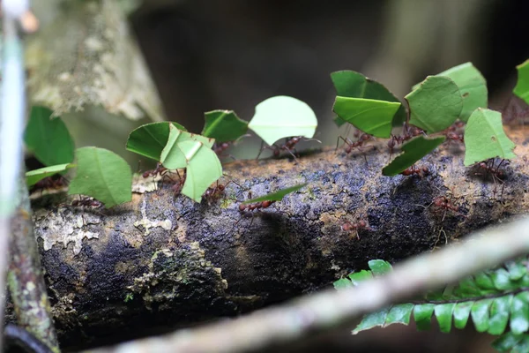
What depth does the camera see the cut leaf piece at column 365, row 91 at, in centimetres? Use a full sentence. Relative to the camera, the cut leaf piece at column 365, row 91 sits at a depth of 17.5 cm.
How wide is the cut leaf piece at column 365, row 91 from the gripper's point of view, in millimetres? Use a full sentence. To fit around the cut leaf piece at column 365, row 91, the fingers should spread 15 mm.
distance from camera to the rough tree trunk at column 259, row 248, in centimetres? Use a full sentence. The rough tree trunk at column 259, row 248 lies at roughly 16.5 cm from the camera.
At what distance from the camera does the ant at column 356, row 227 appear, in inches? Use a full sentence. From the viewpoint of this photo, the ant at column 356, row 227 is 6.5 in away.
